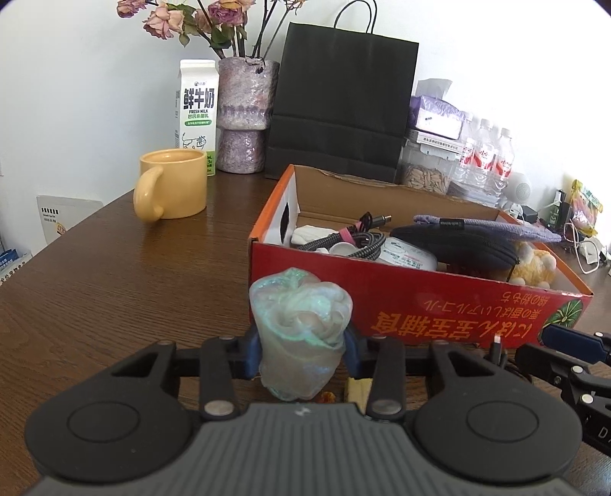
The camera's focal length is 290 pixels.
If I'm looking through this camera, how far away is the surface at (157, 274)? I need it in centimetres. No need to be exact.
approx. 24 centimetres
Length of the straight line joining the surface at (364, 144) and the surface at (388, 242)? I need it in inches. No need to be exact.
approx. 13 inches
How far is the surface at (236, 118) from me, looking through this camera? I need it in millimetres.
approx. 489 millimetres
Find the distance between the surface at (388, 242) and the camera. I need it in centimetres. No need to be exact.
approx. 26 centimetres
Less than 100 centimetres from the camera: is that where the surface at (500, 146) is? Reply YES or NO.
YES
